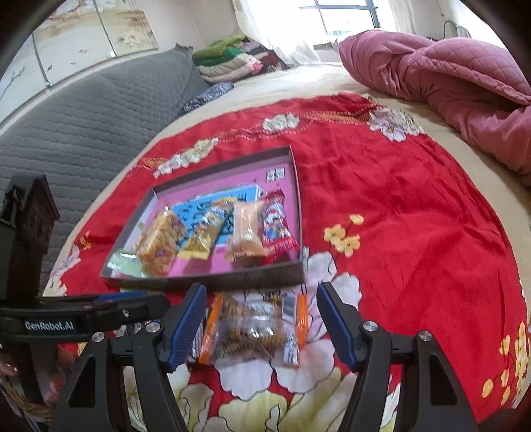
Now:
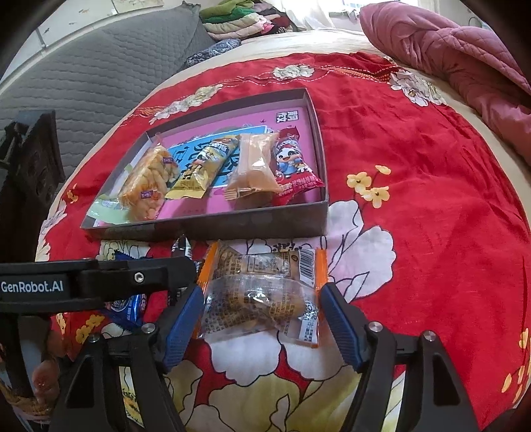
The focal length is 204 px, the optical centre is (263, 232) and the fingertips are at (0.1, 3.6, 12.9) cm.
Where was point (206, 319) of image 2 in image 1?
[214, 349]
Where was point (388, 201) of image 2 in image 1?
[358, 249]
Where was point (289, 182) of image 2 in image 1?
[273, 245]
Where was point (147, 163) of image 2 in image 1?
[159, 225]
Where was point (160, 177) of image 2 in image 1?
[171, 237]
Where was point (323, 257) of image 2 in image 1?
[303, 300]
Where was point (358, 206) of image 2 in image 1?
[332, 257]
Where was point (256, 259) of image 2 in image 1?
[249, 305]
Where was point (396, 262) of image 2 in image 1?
[361, 300]
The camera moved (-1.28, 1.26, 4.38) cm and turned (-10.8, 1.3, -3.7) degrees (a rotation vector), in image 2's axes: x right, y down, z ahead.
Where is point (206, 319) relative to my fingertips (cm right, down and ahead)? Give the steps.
In image 1: (214, 349)
Lens distortion: too large to triangulate
Depth ≈ 11.2 cm
Right of the camera ≈ -3.4 cm
Down from the camera ≈ 5.2 cm
Offset = (right, down, depth) - fingertips = (-3.4, 5.2, 11.2) - (0.1, 3.6, 12.9) = (-3.5, 1.6, -1.7) cm
Between the fingers? maybe
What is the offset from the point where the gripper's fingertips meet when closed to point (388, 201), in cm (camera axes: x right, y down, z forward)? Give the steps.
In image 1: (358, 249)
Lens distortion: too large to triangulate
Depth ≈ 14.4 cm
Right of the camera ≈ 10.3 cm
Down from the camera ≈ -2.6 cm
Offset = (right, down, depth) - fingertips = (10.3, -2.6, 14.4) - (0.1, 3.6, 12.9) = (10.2, -6.2, 1.5) cm
Between the fingers? no
